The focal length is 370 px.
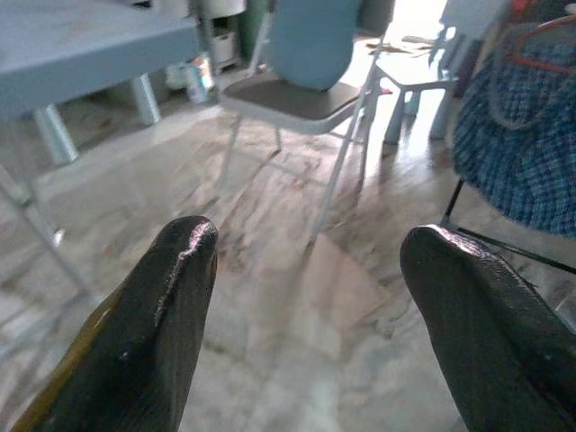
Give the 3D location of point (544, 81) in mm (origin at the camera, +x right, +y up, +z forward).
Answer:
(417, 221, 597)

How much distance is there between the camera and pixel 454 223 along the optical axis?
3.869ft

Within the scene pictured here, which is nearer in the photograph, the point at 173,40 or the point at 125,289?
the point at 125,289

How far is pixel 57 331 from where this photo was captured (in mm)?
872

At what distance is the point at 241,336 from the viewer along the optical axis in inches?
34.81

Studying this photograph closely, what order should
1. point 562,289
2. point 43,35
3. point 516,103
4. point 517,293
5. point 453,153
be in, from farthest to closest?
point 562,289, point 453,153, point 516,103, point 43,35, point 517,293

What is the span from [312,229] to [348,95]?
1.342ft

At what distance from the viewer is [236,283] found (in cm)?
99.4

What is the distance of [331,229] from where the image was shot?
116.6 centimetres

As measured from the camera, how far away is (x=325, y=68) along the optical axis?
1.016 metres

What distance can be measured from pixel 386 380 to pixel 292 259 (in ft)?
1.325

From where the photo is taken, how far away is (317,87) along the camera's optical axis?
1053 mm

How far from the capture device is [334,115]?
0.949 m

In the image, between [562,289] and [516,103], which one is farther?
[562,289]

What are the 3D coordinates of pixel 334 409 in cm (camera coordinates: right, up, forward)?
(9.3, -41.2, 78.0)

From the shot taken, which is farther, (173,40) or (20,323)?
(20,323)

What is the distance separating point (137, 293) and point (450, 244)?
6.6cm

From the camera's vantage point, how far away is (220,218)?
1.181 meters

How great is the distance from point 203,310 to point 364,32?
112.3cm

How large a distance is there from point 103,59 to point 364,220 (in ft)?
3.073

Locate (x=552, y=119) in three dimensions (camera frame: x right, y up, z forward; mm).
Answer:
(425, 158, 592)

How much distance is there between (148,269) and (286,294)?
0.925 meters

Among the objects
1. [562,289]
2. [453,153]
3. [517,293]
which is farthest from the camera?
[562,289]
